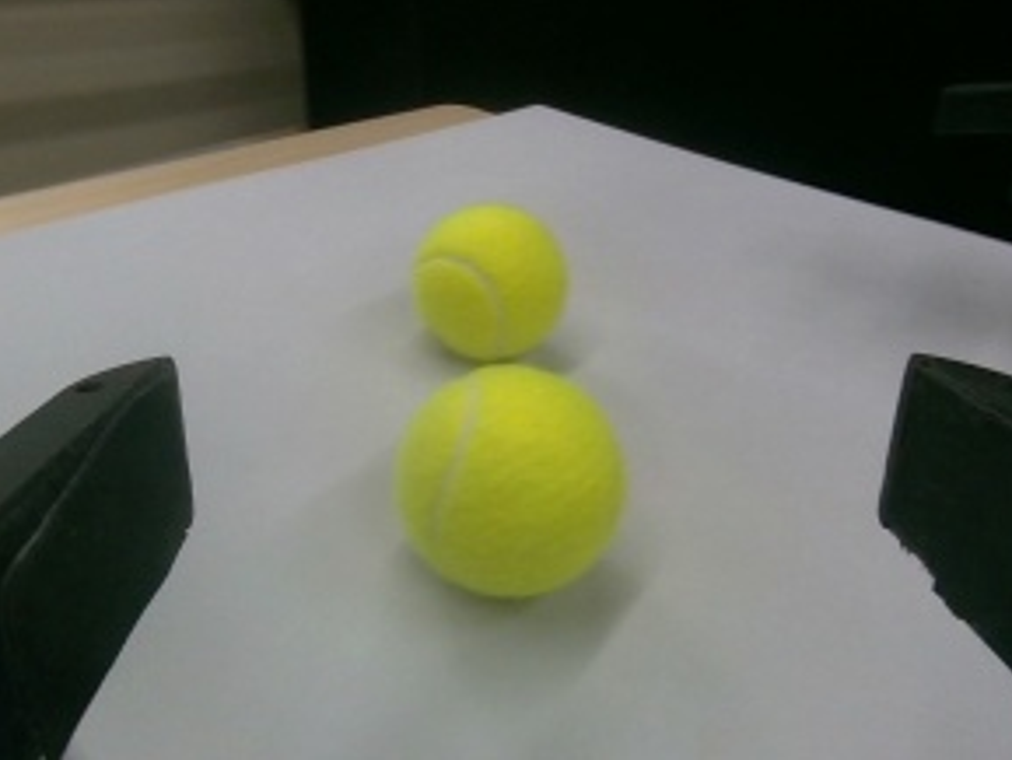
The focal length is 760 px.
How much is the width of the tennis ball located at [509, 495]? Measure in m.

roughly 0.061 m

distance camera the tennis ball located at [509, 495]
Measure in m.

roughly 0.193 m

